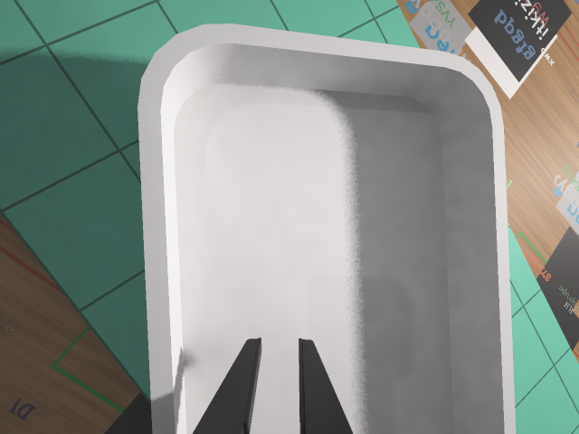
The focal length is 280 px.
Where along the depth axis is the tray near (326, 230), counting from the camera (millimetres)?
Approximately 143 millimetres

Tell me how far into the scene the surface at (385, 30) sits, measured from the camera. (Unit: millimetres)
Approximately 156 millimetres

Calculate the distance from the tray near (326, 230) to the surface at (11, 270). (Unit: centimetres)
Approximately 13.5 centimetres

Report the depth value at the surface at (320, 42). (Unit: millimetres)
Approximately 110 millimetres

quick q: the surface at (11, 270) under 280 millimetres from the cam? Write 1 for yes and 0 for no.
1

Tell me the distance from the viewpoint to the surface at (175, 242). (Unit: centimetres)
Approximately 11.7 centimetres

